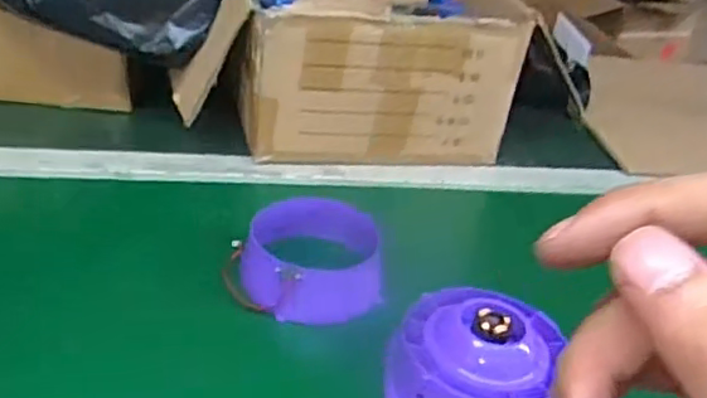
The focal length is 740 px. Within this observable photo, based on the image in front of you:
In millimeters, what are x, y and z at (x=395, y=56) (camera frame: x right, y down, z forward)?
(40, -143, 762)

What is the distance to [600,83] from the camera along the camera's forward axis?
3.796ft

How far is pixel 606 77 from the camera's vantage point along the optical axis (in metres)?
1.153

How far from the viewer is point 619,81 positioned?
1150 millimetres

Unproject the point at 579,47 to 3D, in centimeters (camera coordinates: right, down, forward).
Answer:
(30.8, -20.6, 105.2)

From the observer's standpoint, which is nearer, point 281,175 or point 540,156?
point 281,175

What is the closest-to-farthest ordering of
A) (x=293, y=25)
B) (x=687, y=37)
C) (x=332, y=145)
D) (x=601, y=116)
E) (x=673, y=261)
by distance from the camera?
1. (x=673, y=261)
2. (x=293, y=25)
3. (x=332, y=145)
4. (x=601, y=116)
5. (x=687, y=37)

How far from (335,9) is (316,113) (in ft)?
0.361

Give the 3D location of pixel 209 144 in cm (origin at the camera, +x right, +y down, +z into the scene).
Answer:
(-17.8, -6.6, 90.4)

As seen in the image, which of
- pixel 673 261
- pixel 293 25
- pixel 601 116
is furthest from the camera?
pixel 601 116

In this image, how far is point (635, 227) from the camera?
0.525 ft

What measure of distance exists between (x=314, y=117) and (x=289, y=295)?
0.250 meters

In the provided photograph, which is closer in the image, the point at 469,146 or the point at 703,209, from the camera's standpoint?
the point at 703,209

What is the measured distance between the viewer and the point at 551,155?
103.8 centimetres

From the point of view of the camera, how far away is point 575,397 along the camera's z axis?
166mm

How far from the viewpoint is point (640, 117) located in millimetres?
1133

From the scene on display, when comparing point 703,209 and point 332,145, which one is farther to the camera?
point 332,145

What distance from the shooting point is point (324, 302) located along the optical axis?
24.09 inches

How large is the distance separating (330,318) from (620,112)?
0.702 m

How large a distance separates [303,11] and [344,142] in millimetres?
148

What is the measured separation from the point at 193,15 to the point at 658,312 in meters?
0.708

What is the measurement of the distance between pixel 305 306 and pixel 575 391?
44.8 cm

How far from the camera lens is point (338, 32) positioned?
0.736m
